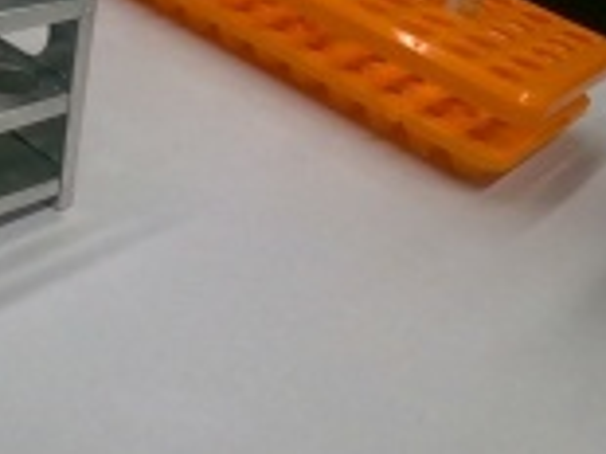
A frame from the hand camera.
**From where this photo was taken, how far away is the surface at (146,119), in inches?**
13.8 inches

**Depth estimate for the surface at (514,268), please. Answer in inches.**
13.1 inches

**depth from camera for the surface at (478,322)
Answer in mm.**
296 millimetres

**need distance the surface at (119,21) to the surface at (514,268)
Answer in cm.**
22.5 centimetres

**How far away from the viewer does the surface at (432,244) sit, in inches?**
13.0 inches

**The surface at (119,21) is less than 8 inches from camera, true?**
No

